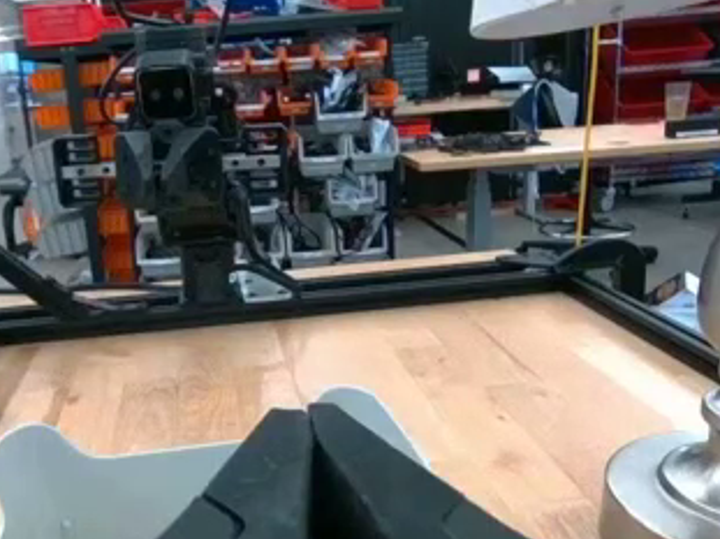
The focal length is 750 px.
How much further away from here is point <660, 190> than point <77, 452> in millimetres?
It's 3799 mm farther away.
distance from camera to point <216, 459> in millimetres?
Depth: 393 mm.
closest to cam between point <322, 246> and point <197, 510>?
Closer: point <197, 510>
